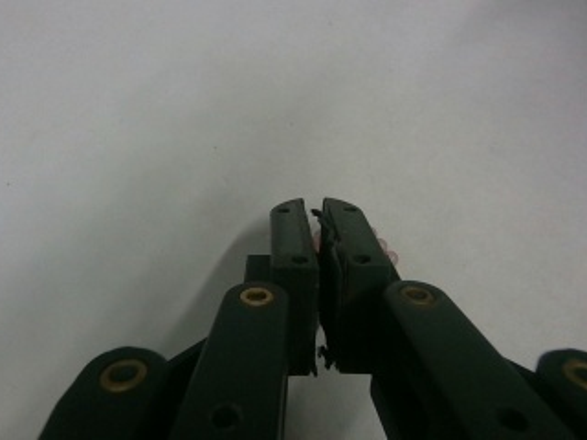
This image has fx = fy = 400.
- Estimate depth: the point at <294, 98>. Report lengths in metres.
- 0.132 metres
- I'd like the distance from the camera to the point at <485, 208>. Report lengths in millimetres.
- 124 millimetres
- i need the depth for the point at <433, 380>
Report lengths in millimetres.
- 52 millimetres
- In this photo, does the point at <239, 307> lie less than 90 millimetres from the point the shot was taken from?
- yes
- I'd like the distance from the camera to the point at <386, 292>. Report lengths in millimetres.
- 72 millimetres
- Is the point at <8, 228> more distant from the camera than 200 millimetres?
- no
